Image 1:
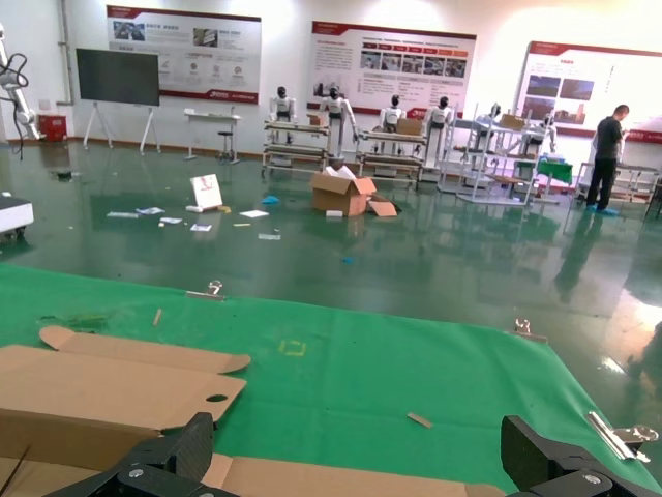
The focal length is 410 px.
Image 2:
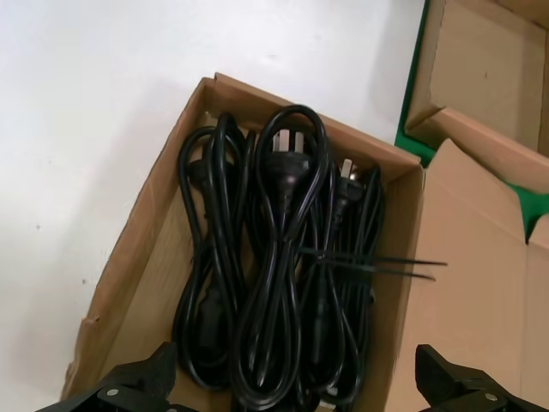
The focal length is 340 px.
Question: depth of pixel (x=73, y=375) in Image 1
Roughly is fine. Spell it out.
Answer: Forty-eight centimetres

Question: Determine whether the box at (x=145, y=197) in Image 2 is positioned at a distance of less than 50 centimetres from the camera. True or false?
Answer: True

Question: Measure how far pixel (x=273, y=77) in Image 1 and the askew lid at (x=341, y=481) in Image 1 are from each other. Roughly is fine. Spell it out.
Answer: Six hundred twelve centimetres

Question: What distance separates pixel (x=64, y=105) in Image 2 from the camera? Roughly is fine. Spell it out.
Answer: Twenty-seven centimetres

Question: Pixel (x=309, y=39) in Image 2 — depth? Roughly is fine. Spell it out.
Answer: Thirty-four centimetres

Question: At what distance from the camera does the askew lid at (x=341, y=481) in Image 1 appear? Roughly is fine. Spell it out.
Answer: Forty centimetres

